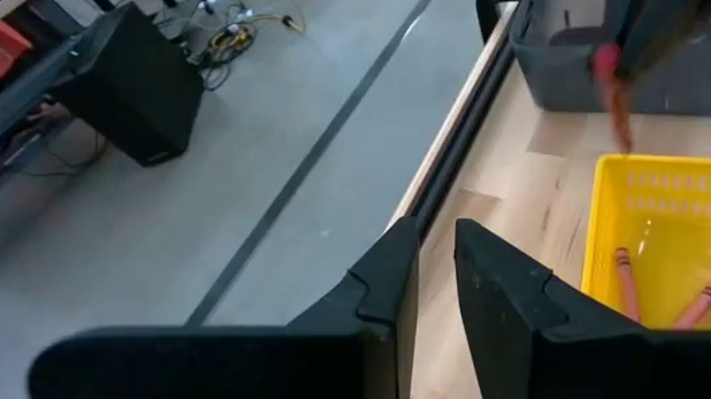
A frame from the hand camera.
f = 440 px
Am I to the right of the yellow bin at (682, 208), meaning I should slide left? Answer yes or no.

No

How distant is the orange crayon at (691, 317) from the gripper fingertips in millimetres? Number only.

244

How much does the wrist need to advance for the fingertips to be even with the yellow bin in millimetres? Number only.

178

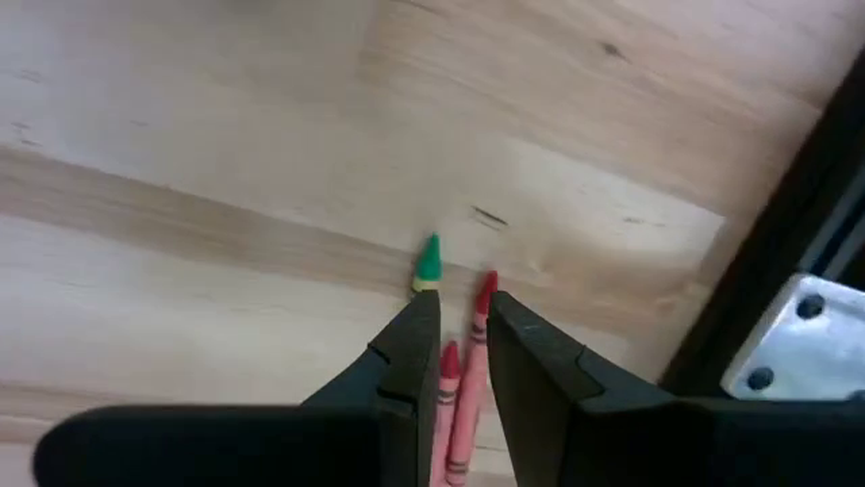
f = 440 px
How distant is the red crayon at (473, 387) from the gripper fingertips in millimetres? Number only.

62

